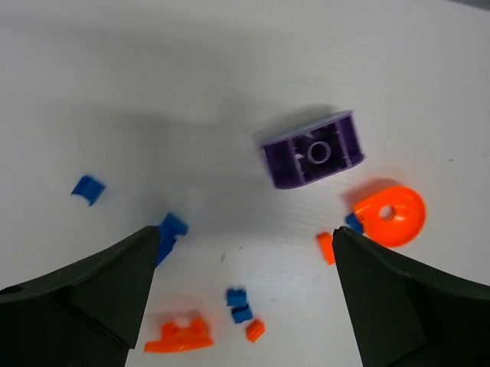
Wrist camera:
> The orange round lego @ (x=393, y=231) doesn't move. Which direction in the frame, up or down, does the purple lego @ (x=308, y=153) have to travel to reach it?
Down
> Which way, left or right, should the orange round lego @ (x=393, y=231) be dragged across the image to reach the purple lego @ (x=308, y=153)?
Left
